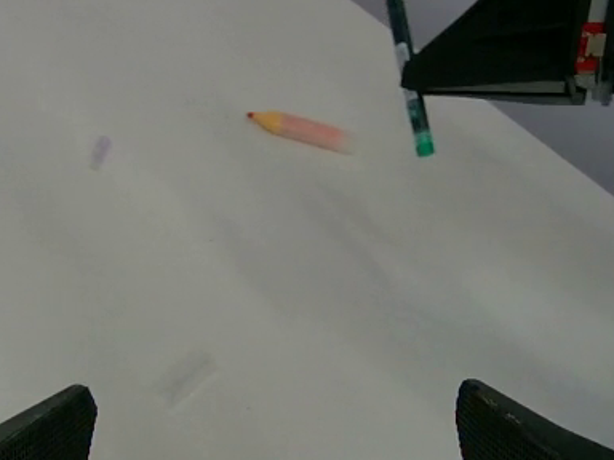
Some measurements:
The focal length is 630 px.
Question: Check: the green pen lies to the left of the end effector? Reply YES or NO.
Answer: NO

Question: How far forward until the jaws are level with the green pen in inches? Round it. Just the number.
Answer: 8

